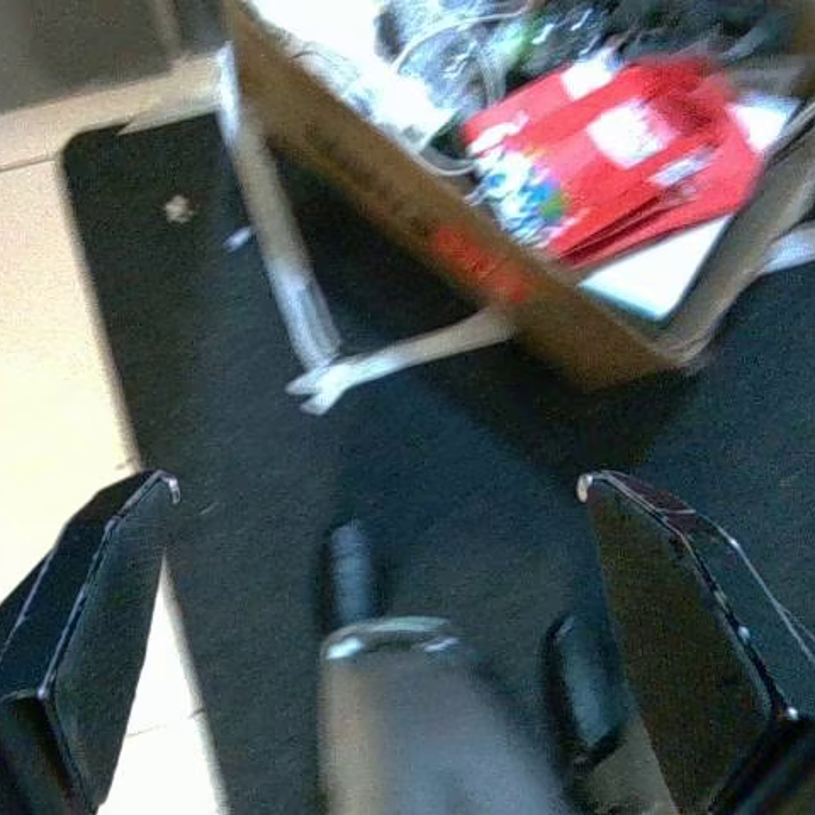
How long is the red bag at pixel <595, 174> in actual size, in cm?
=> About 20.1 cm, I think.
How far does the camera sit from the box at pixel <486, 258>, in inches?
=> It's 23.0 in away.
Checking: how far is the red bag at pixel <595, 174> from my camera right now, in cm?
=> Depth: 54.4 cm.
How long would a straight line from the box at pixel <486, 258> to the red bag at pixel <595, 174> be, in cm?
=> Somewhere around 10.6 cm.
